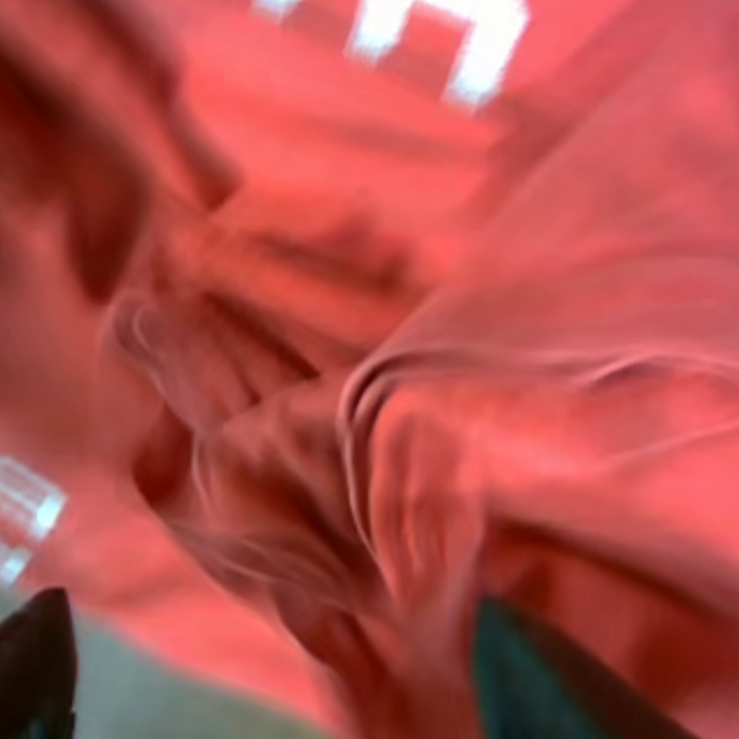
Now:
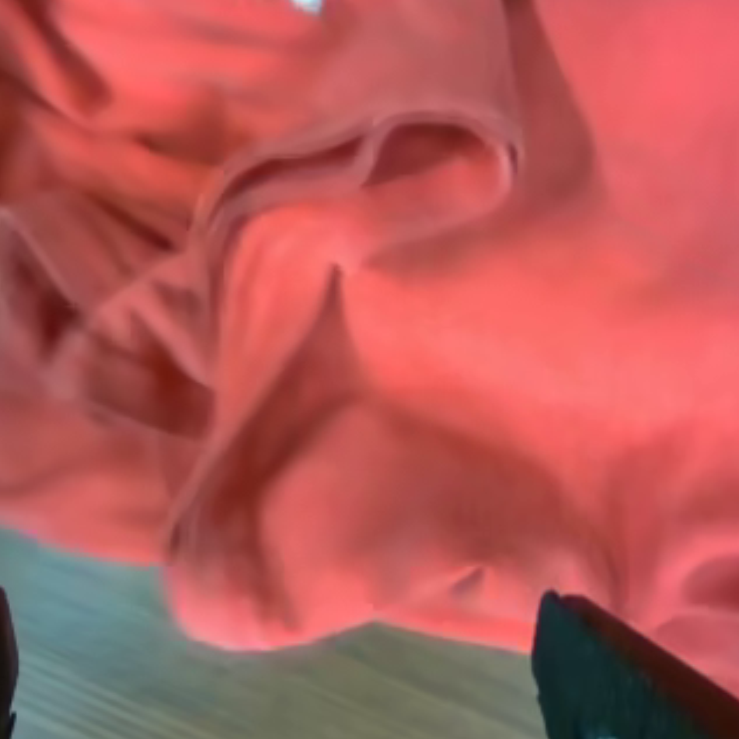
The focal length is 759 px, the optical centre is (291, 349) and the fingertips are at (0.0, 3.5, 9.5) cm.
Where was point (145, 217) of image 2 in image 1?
[278, 333]
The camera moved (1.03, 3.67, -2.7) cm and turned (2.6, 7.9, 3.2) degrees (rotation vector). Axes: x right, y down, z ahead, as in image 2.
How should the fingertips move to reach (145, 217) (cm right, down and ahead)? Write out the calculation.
Match in image 1: (278, 333)
Lens distortion: small
With the camera's turn undone = (278, 333) rotated by (-2.6, -7.9, -3.2) degrees = (173, 371)
Parallax in y = 371 − 217 = 154 px
Pixels from centre = 371 − 349 = 22 px
Depth = (focal length × move down − pixels from centre × move ahead) / parallax = (759 × 3.67 − 22 × (-2.7)) / 154 = (2785.53 − (-59.4)) / 154 = 2844.93 / 154 = 18.5 cm
Right of the camera = (x − centre x) × depth / focal length = (145 − 291) × 18.5 / 759 = -3.6 cm
Down from the camera = (y − centre y) × depth / focal length = (217 − 349) × 18.5 / 759 = -3.2 cm
From the fingertips = (right, down, depth) − fingertips = (-3.6, -3.2, 18.5) − (0.0, 3.5, 9.5) = (-3.6, -6.7, 9.0) cm
Is that point where the fingertips would close? no
